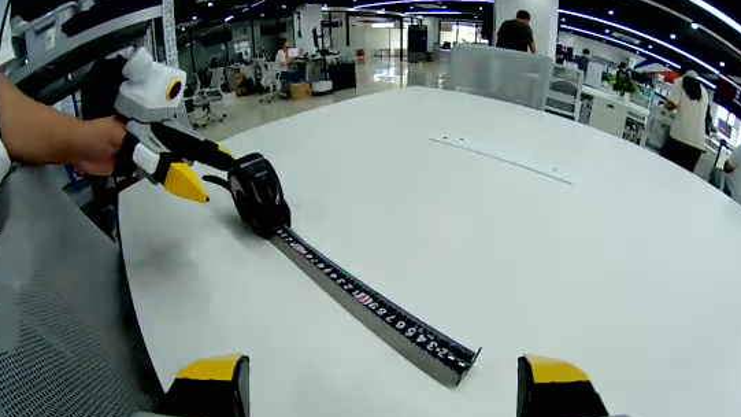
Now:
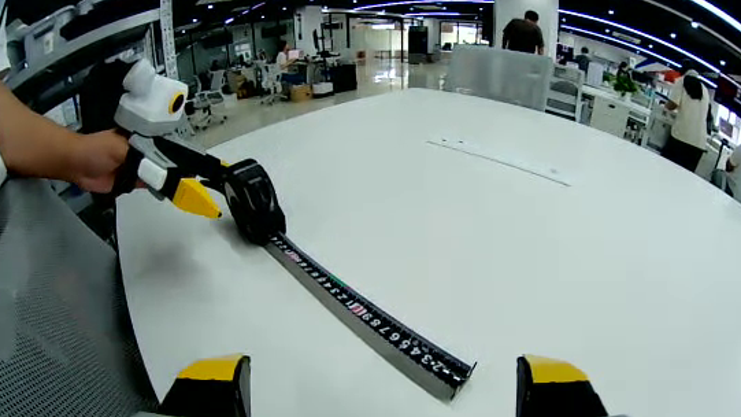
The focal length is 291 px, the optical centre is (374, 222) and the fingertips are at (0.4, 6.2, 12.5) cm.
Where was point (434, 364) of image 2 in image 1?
[439, 351]
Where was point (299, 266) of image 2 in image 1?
[305, 258]
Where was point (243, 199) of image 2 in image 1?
[249, 193]
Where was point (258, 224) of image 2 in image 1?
[263, 217]
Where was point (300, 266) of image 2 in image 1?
[306, 258]
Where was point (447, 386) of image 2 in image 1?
[452, 371]
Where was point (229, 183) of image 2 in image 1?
[235, 176]
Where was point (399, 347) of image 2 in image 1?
[405, 335]
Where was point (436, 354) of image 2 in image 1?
[441, 341]
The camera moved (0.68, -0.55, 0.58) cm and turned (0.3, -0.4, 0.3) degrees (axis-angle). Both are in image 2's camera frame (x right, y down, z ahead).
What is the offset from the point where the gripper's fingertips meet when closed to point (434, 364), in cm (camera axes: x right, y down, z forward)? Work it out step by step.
Same point in image 1: (439, 351)
Lens distortion: too large to triangulate
Depth by eye ≈ 17.9 cm
Right of the camera ≈ 4.1 cm
Down from the camera ≈ 9.7 cm
From the fingertips = (right, down, depth) - fingertips = (4.1, 9.7, 17.9) - (0.4, 6.2, 12.5) = (3.7, 3.5, 5.4) cm
Would closing now pinch that exact spot? no
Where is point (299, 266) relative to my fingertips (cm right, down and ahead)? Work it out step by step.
Same point in image 1: (305, 258)
Lens distortion: small
With the camera's turn undone = (305, 258) rotated by (-0.3, 0.4, -0.3) degrees = (307, 260)
Shift in x = 307 - 299 = 8 px, too small to triangulate
Depth by eye ≈ 27.1 cm
Right of the camera ≈ -7.2 cm
Down from the camera ≈ 4.2 cm
From the fingertips = (right, down, depth) - fingertips = (-7.2, 4.2, 27.1) - (0.4, 6.2, 12.5) = (-7.6, -2.0, 14.6) cm
Would closing now pinch that exact spot? no
